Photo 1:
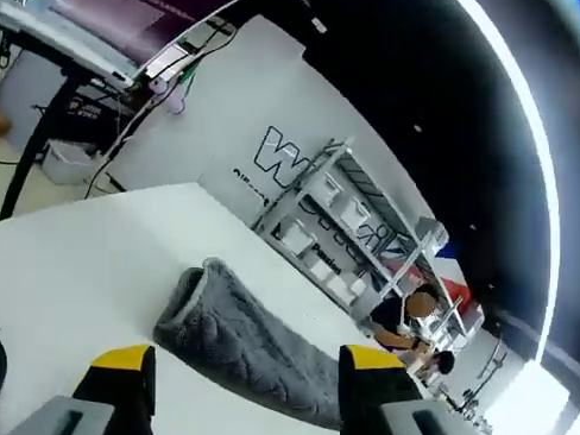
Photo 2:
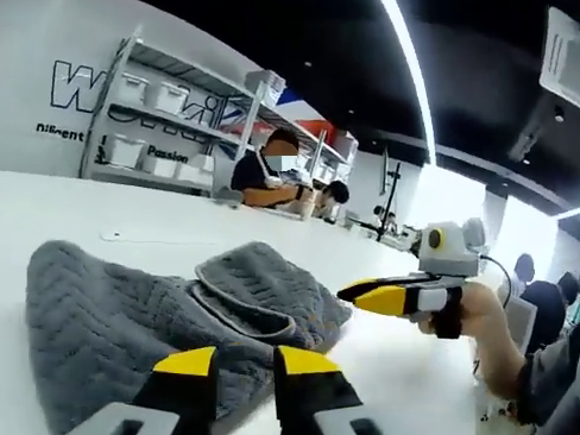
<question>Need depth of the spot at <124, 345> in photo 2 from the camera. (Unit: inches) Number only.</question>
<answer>4.5</answer>
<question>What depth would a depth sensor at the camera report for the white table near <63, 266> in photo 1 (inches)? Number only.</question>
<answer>4.7</answer>
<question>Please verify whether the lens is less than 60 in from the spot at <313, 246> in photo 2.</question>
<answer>Yes</answer>
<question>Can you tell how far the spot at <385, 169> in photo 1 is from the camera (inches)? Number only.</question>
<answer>124.0</answer>
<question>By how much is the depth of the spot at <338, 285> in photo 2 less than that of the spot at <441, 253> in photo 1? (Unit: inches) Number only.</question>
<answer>129.9</answer>
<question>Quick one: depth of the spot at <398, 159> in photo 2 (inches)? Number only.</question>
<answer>241.7</answer>
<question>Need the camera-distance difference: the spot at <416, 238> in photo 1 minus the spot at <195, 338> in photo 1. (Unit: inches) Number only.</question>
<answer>99.5</answer>
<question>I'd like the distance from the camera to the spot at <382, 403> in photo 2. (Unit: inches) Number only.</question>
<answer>7.2</answer>
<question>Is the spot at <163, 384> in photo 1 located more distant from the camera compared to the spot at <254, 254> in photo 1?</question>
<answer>No</answer>
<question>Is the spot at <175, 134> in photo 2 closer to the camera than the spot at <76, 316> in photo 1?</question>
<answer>No</answer>
